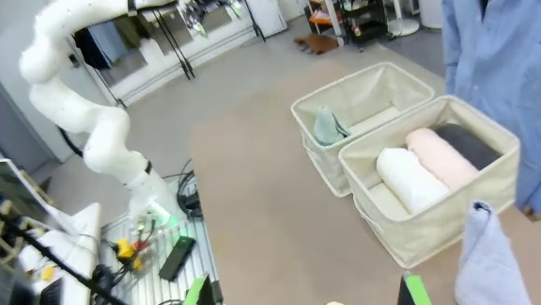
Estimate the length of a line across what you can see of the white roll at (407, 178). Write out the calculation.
Actual span ≈ 7.3 cm
Opposite edges: (394, 192), (421, 166)
Span in the image = √((421 − 394)² + (192 − 166)²) = 37 px
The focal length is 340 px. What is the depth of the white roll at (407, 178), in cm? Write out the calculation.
Depth = focal length × actual span ÷ span in the image = 340 × 7.3 ÷ 37 = 67.1 cm
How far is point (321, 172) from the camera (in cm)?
80.4
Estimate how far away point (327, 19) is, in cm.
319.5
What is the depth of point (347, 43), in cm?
322.6
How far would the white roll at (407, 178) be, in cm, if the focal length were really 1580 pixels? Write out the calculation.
Depth = focal length × actual span ÷ span in the image = 1580 × 7.3 ÷ 37 = 311.7 cm
